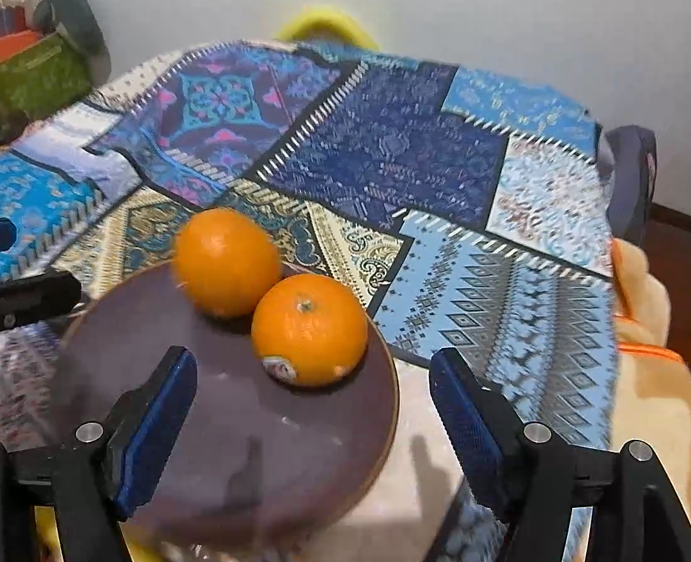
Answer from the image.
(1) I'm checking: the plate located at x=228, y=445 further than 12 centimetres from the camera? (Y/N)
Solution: Y
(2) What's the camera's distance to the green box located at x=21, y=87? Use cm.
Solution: That's 87.4 centimetres.
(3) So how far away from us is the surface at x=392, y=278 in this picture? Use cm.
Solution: The camera is 28.4 centimetres from the surface at x=392, y=278.
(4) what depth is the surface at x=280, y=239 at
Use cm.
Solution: Somewhere near 29.9 centimetres.
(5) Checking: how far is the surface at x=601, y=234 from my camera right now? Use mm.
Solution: 304 millimetres.
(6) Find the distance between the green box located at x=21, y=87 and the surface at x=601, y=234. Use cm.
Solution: That's roughly 161.0 centimetres.
